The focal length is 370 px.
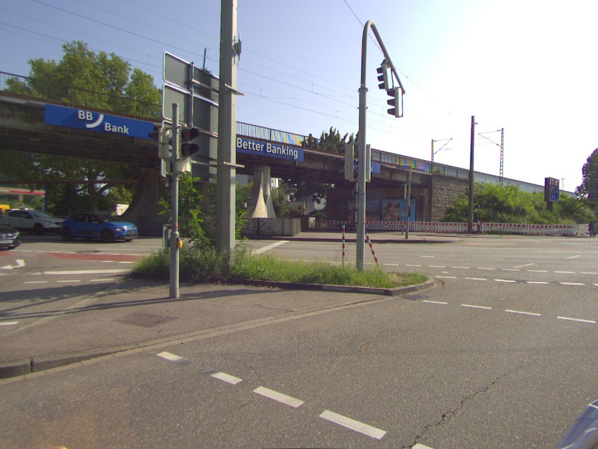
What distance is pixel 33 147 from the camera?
905 inches

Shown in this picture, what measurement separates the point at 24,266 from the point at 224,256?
643 cm

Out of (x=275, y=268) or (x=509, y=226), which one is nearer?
(x=275, y=268)

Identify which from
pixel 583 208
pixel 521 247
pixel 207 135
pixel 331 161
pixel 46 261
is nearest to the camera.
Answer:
pixel 207 135

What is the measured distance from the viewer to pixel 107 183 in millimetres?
55074

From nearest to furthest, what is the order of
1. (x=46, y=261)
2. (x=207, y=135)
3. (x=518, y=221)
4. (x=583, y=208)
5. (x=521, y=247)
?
(x=207, y=135), (x=46, y=261), (x=521, y=247), (x=518, y=221), (x=583, y=208)

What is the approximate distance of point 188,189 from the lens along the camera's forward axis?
8.40 m

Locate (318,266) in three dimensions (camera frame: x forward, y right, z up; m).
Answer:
(8.61, 0.45, -0.95)

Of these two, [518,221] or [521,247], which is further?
[518,221]

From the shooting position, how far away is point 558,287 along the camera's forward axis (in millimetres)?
7957

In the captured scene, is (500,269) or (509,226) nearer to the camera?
(500,269)

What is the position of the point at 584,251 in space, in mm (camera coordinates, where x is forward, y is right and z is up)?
(15650, 12142, -1106)

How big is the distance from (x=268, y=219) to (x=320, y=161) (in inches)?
404

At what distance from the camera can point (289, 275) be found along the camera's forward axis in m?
8.43

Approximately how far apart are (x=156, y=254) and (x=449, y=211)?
39.6m

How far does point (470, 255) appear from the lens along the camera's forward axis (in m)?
14.0

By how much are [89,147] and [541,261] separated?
24126 mm

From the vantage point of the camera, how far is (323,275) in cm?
824

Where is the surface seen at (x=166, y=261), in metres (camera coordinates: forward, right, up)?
(9.27, -3.31, -0.88)

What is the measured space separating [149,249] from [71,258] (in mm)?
4527

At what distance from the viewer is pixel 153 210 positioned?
29468 mm

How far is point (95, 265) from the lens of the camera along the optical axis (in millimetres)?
10883

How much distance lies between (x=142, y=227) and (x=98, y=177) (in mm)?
39026
